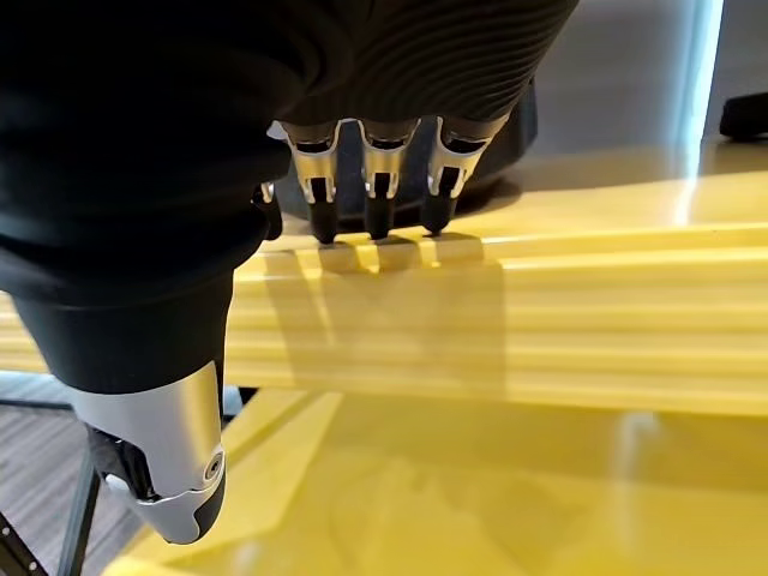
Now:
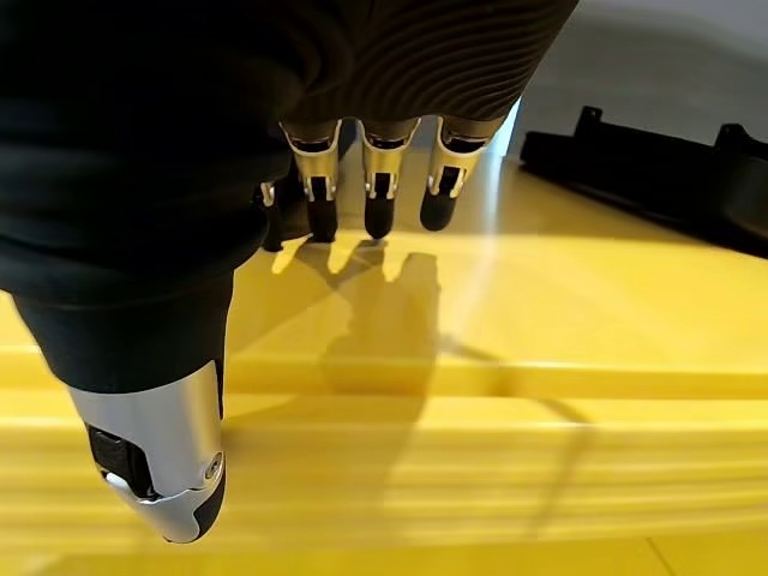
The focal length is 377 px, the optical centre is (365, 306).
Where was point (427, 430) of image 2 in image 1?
[567, 315]
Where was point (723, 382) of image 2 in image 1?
out of view
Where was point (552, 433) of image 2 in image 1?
[687, 319]
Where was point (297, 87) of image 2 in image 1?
on the gripper
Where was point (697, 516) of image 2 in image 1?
out of view
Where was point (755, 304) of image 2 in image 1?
out of view
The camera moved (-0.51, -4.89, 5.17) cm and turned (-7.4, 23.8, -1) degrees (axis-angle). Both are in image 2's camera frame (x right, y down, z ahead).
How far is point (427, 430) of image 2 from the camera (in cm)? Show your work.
Same point in image 1: (567, 315)
Lens distortion: small
Without the rotation = (567, 315) rotated by (7.4, -23.8, 1) degrees = (394, 269)
Disparity in y = 269 - 430 = -161 px
Pixels from centre = 269 - 306 = -37 px
Depth = (focal length · move down - pixels from centre · move ahead) / disparity = (377 · (-4.89) - (-37) · 5.17) / (-161) = (-1843.53 - (-191.29)) / (-161) = -1652.24 / (-161) = 10.3 cm
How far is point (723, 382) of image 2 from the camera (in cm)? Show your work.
Same point in image 1: out of view, so can't triangulate
Depth by eye ≈ 12.5 cm
